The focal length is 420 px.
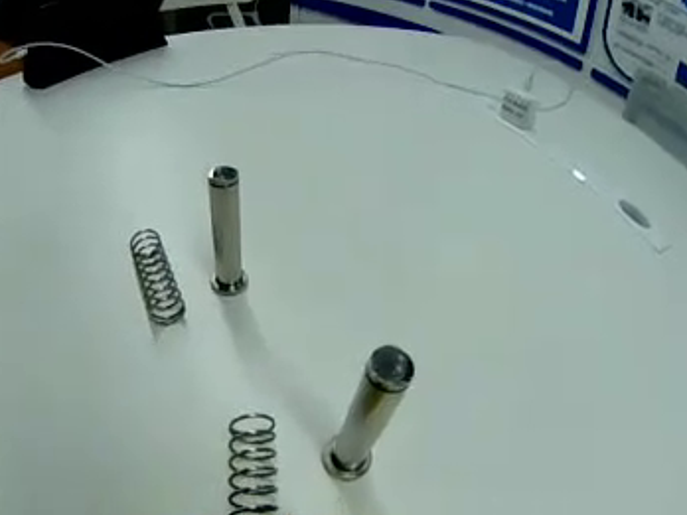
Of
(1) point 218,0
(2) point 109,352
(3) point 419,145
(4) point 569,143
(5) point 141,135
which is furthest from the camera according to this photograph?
(1) point 218,0

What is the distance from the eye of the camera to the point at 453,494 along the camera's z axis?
125mm

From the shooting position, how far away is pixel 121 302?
165mm

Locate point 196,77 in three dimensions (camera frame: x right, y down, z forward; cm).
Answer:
(-15.3, -21.0, 42.0)

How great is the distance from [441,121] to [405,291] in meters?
0.25

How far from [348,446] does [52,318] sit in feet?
0.46

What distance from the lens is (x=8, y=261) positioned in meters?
0.17

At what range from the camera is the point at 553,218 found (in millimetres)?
287

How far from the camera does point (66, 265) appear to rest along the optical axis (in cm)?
17.7

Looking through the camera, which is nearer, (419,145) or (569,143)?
(419,145)

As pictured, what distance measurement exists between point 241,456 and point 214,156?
21.0 cm

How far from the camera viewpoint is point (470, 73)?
1.982ft

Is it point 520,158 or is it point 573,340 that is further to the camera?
point 520,158

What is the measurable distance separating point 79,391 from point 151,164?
0.18 metres

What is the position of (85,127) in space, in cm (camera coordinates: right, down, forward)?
(-21.9, -12.7, 30.7)

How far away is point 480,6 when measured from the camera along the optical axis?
2.14 m

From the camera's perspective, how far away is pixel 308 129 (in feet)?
1.06

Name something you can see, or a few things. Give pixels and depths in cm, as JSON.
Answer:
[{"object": "pin", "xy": [366, 413], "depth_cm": 9.9}]
